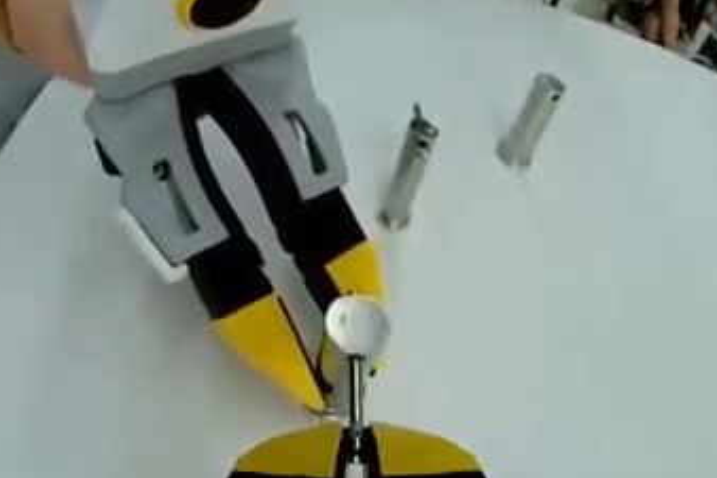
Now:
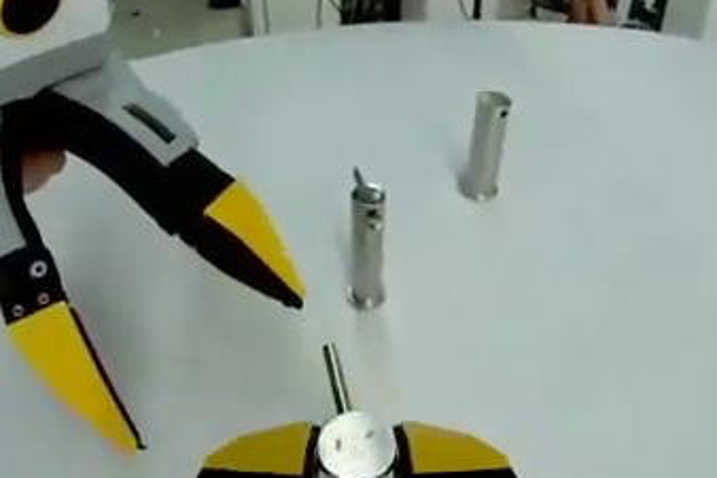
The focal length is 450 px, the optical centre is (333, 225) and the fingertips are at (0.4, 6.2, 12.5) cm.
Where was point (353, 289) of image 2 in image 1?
[383, 208]
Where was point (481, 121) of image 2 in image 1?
[534, 99]
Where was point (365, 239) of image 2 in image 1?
[411, 164]
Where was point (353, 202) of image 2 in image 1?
[409, 130]
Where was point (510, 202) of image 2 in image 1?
[539, 180]
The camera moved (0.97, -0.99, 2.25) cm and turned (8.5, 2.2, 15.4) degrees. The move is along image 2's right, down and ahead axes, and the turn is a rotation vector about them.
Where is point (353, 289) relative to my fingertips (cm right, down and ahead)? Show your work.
Match in image 1: (383, 208)
Lens distortion: small
With the camera's turn undone = (383, 208) rotated by (-8.5, -2.2, -15.4) degrees = (369, 264)
Parallax in y = 264 - 289 = -25 px
Pixels from centre = 264 - 225 = 39 px
Depth = (focal length · move down - pixels from centre · move ahead) / parallax = (450 · (-0.99) - 39 · 2.25) / (-25) = (-445.5 - 87.75) / (-25) = -533.25 / (-25) = 21.3 cm
Right of the camera = (x - centre x) · depth / focal length = (353 - 333) · 21.3 / 450 = 0.9 cm
Down from the camera = (y - centre y) · depth / focal length = (289 - 225) · 21.3 / 450 = 3.0 cm
From the fingertips = (right, down, depth) - fingertips = (0.9, 3.0, 21.3) - (0.4, 6.2, 12.5) = (0.5, -3.2, 8.8) cm
Is that point where the fingertips would close? no
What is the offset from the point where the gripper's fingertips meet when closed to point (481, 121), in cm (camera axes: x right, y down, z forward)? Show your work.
Match in image 1: (534, 99)
Lens distortion: too large to triangulate
Depth by eye ≈ 23.2 cm
Right of the camera ≈ 8.1 cm
Down from the camera ≈ -5.7 cm
From the fingertips = (right, down, depth) - fingertips = (8.1, -5.7, 23.2) - (0.4, 6.2, 12.5) = (7.7, -11.9, 10.7) cm
Is that point where the fingertips would close? no
